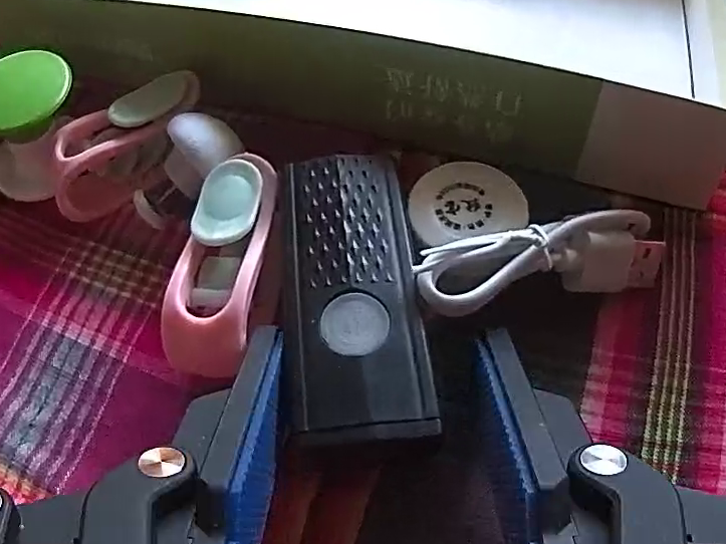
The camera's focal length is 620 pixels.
line length the box @ (592, 106) to the black remote @ (358, 377): 8.3 centimetres
true width of the black remote @ (358, 377): 2.5 centimetres
camera depth of the black remote @ (358, 377): 10.3 centimetres
the box @ (592, 106) z-depth: 13.8 centimetres
